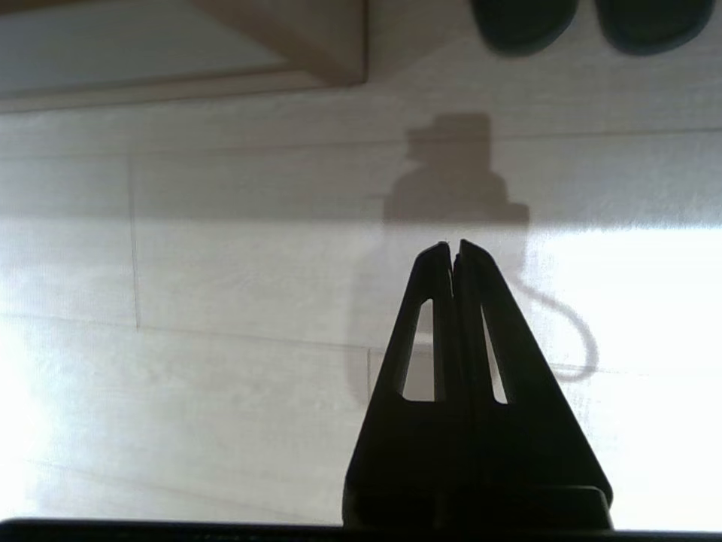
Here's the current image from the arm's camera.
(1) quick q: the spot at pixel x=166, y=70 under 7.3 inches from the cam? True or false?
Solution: false
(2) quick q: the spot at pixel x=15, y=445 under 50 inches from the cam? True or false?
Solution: true
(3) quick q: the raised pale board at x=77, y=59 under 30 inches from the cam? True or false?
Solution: true
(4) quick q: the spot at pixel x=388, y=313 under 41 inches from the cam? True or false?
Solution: true
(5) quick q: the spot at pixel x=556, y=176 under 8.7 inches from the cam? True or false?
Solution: false
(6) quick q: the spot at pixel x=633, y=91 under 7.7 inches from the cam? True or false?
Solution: false
